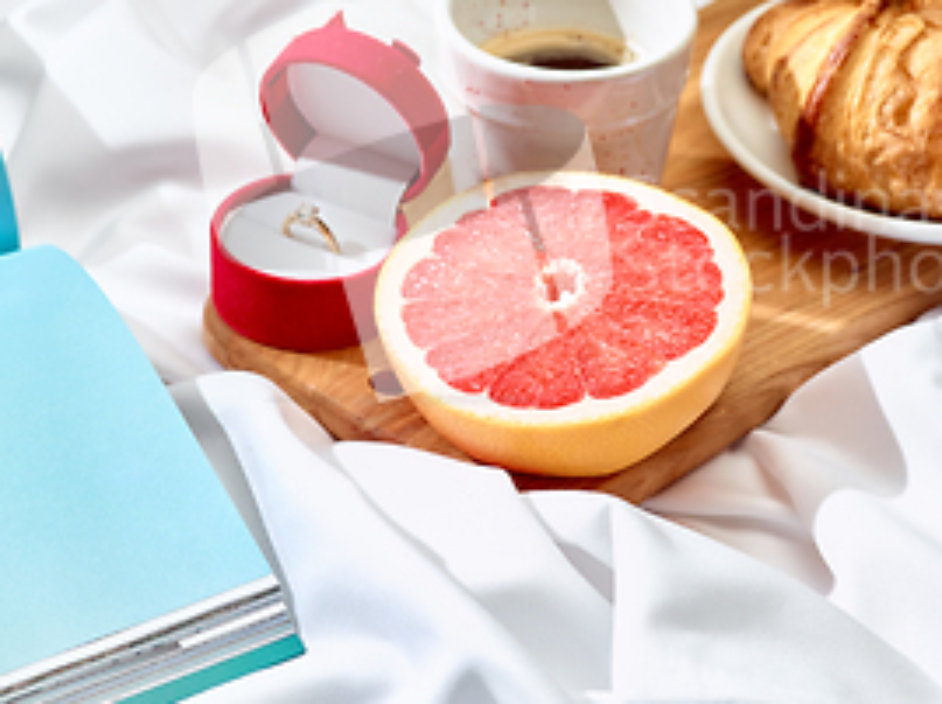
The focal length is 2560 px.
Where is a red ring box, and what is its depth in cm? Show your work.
Position in the image: (334, 169)
Edge pixels: (267, 344), (383, 43)
Span in the image = sqrt((383 - 267)^2 + (344 - 43)^2) = 323 px
True span: about 9.6 cm
Depth = focal length * true span / span in the image = 2560 * 9.6 / 323 = 76.1 cm
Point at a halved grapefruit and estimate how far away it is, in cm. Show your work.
Position in the image: (565, 320)
Edge pixels: (379, 330), (747, 309)
Span in the image = sqrt((747 - 379)^2 + (330 - 309)^2) = 369 px
True span: about 10.2 cm
Depth = focal length * true span / span in the image = 2560 * 10.2 / 369 = 70.8 cm
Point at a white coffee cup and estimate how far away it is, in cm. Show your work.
Position in the image: (558, 92)
Edge pixels: (439, 12), (677, 99)
Span in the image = sqrt((677 - 439)^2 + (99 - 12)^2) = 253 px
True span: about 7.7 cm
Depth = focal length * true span / span in the image = 2560 * 7.7 / 253 = 77.9 cm
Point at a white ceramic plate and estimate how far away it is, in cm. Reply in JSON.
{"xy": [779, 169], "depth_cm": 81.6}
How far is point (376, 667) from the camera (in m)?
0.659
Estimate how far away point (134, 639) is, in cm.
64.4
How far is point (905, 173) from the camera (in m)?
0.776
